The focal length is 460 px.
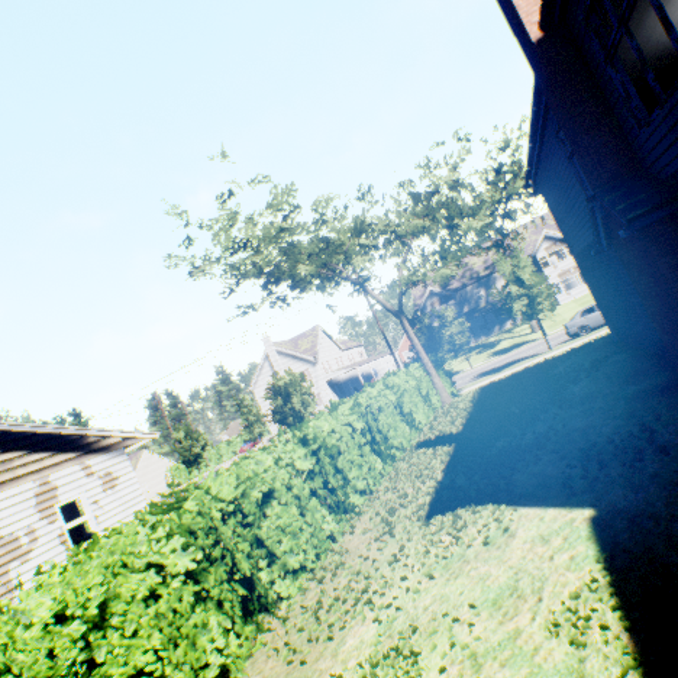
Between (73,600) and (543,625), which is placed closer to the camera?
(543,625)

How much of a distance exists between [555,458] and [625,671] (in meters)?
5.19

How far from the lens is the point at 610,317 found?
15458 mm

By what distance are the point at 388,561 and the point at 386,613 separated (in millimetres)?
1412

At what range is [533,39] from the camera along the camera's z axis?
755 centimetres

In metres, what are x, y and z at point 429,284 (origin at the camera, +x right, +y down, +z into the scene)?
(12.51, -7.40, 61.60)

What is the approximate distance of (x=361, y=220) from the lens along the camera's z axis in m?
21.2

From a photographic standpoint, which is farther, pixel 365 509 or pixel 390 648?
pixel 365 509

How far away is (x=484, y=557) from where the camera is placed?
20.0 feet

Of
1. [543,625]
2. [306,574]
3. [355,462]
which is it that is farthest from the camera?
[355,462]

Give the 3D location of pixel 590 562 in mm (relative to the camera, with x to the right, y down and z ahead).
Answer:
(2727, 2411, 4811)

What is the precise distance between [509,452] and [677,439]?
149 inches

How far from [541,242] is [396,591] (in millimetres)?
53762

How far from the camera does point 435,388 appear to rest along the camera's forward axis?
22.8 metres

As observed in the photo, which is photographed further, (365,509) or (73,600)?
(365,509)

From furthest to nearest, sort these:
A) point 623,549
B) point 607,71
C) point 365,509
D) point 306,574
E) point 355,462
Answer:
1. point 355,462
2. point 365,509
3. point 306,574
4. point 607,71
5. point 623,549

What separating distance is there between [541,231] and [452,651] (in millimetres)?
58983

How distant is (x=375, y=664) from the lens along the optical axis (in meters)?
5.01

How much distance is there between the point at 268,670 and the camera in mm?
6081

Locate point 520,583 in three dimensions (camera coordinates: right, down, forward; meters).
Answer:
(2.08, 2.75, 5.12)

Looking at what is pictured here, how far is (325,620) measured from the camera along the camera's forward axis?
21.5 feet

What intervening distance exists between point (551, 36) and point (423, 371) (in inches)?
672

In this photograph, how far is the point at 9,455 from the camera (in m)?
14.9
